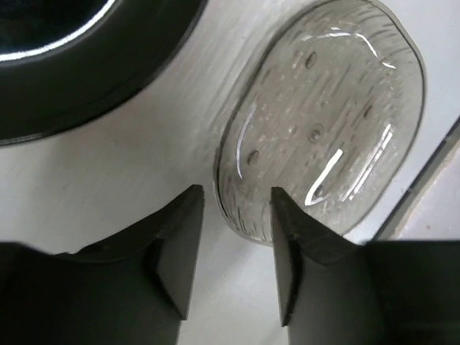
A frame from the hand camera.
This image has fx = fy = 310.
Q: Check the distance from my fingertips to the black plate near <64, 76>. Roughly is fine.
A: 9 centimetres
